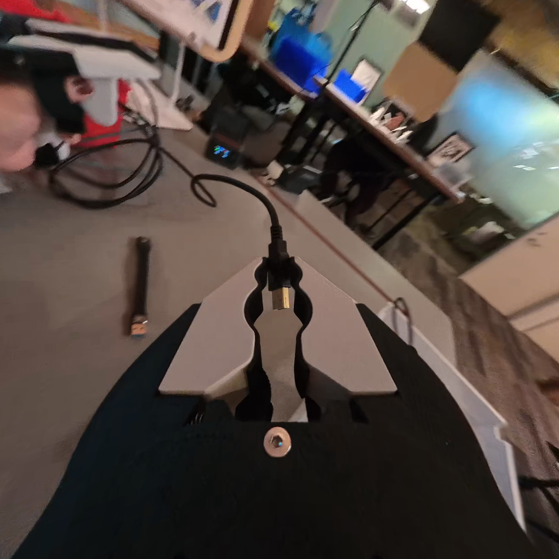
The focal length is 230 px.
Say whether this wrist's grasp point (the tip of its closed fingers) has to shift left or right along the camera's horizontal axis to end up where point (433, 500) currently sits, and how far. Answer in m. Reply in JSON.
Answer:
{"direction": "right", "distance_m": 0.028}

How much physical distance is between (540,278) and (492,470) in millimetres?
4360

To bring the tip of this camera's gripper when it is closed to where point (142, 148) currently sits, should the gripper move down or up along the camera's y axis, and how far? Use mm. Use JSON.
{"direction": "up", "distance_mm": 233}

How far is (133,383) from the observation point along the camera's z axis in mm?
66

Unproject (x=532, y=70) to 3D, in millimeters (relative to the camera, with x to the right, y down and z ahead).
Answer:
(2673, -2214, 2482)

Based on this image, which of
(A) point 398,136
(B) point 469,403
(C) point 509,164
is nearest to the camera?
(B) point 469,403

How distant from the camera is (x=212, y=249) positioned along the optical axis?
376mm

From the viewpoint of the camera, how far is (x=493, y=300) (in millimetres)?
3525

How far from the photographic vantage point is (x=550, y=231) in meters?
2.896

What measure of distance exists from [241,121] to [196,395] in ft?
2.013

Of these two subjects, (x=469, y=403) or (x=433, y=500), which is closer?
(x=433, y=500)

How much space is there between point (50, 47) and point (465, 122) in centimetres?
397.1

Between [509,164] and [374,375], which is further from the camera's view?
[509,164]

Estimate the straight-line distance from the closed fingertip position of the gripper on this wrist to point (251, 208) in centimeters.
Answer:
38.3

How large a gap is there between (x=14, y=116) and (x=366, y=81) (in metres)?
2.720

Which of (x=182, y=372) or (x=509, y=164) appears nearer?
(x=182, y=372)

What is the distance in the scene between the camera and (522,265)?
10.420 feet

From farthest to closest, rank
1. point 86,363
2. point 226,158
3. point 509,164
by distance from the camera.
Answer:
1. point 509,164
2. point 226,158
3. point 86,363

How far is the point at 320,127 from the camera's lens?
6.151 ft

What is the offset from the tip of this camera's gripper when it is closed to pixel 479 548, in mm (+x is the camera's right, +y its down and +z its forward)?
(32, 56, -116)

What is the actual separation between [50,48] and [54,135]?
0.090m

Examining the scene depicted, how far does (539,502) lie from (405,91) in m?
2.631

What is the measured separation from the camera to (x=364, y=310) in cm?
9.2

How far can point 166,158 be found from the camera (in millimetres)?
458

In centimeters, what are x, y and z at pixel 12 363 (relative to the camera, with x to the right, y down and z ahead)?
(-21.7, 6.8, 19.0)

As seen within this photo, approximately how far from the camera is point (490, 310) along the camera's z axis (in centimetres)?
337.0

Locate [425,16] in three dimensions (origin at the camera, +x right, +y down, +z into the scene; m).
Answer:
(1.550, -2.795, 2.494)
